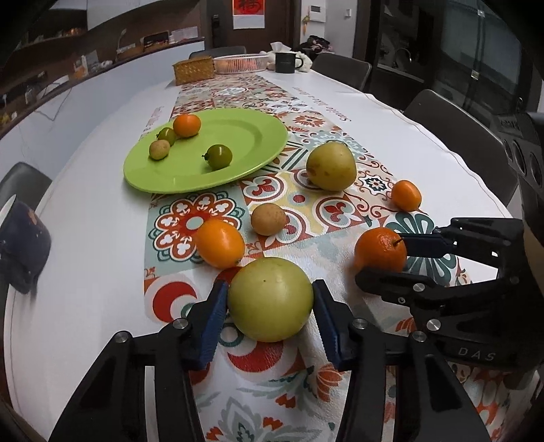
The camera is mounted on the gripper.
Tell me how wide the small brown fruit is. Report lengths in cm.
2.7 centimeters

Tell me how wide the orange kumquat is. Report lengths in cm.
3.6 centimeters

Can you tell how far the yellow pear is from the camera (cm)?
17.1 centimeters

The patterned runner or the small brown fruit, which one's closer?
The small brown fruit

How far away from the viewer does the white table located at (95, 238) sit (cm)?
16.5 centimeters

